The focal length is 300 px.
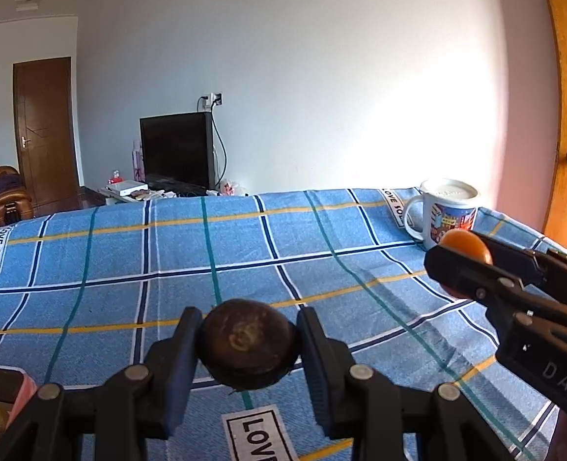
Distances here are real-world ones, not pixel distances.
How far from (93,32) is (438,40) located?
3.614 metres

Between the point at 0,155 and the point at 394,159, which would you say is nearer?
the point at 394,159

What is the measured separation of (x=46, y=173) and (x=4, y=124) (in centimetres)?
99.0

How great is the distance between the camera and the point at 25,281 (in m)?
0.262

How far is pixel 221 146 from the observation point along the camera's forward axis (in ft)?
5.568

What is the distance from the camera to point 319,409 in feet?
0.249

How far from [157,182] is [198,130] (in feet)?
2.010

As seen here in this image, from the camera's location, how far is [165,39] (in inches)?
68.82

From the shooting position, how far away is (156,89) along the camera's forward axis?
6.433ft

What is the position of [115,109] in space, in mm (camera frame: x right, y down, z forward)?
(-1617, -1216, 2457)

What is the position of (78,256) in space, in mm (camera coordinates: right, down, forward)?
(-249, 30, 305)

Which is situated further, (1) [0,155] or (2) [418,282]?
(1) [0,155]

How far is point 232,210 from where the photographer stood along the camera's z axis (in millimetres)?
402

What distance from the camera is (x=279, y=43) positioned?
1269mm

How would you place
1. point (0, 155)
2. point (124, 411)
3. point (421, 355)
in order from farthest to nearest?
1. point (0, 155)
2. point (421, 355)
3. point (124, 411)

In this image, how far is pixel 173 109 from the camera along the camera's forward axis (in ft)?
6.238

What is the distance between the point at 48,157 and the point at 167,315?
4.336 meters

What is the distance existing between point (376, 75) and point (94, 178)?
3580 mm

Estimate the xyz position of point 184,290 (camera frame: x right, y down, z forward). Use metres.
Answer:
(-0.104, 0.063, 0.300)

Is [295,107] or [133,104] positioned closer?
[295,107]

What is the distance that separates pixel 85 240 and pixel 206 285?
0.573 ft

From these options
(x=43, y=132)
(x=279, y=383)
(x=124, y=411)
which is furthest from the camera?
(x=43, y=132)

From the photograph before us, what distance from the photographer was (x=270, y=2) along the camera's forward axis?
1.205 meters
